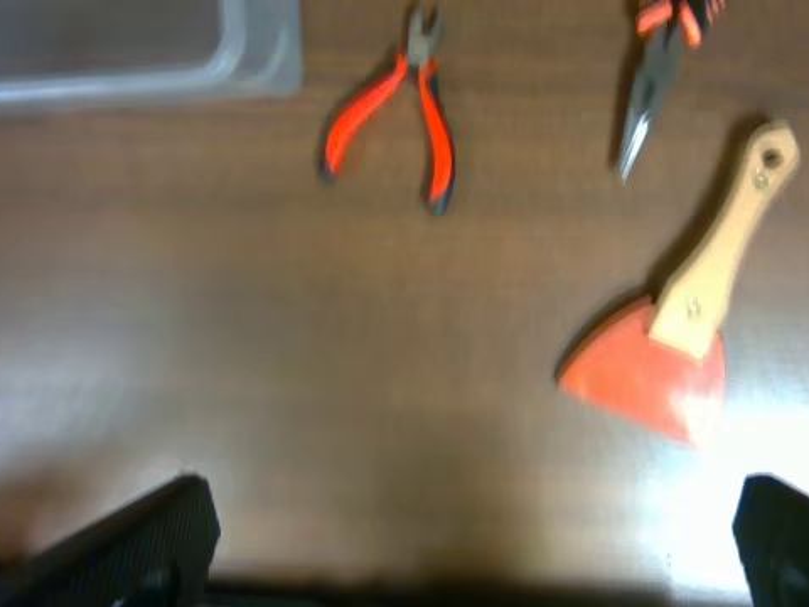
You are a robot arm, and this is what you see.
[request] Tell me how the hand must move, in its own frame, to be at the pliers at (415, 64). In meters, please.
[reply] left by 0.031m, up by 0.065m and forward by 0.258m
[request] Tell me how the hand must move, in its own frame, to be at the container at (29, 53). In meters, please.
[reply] left by 0.269m, up by 0.072m and forward by 0.288m
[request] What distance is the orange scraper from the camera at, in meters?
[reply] 0.325m
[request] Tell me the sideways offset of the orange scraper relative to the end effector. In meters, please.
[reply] right by 0.103m
